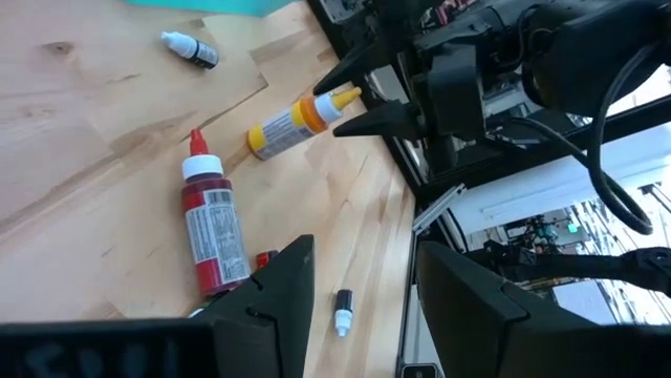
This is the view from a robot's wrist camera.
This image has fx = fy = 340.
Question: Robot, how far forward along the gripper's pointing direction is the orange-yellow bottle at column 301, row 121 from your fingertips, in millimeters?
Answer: 209 mm or so.

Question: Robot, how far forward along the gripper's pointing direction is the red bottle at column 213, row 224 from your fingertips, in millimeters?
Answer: 107 mm or so.

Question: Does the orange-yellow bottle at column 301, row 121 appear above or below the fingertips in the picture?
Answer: The orange-yellow bottle at column 301, row 121 appears above the fingertips in the picture.

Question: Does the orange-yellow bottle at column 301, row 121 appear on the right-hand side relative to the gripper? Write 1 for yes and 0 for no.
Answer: 0

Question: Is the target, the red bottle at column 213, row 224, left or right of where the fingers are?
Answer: Going by the photo, left.

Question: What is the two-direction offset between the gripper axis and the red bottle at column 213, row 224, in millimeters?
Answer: Move 93 mm to the left and 39 mm down.

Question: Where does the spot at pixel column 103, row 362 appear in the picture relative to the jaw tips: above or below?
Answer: In the picture, the spot at pixel column 103, row 362 is below the jaw tips.

